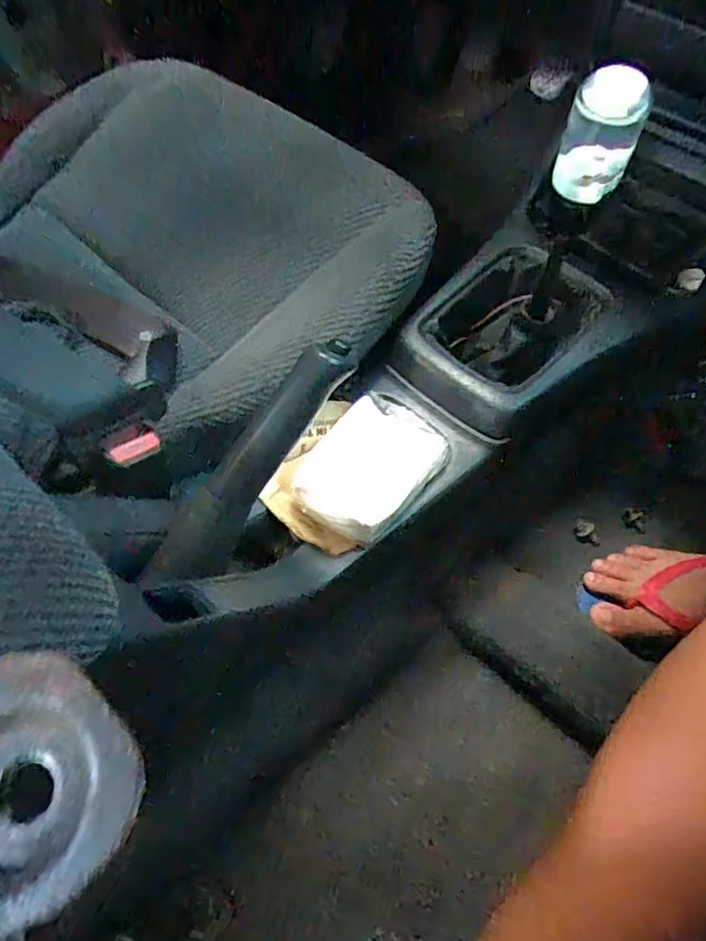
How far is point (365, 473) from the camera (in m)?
0.453
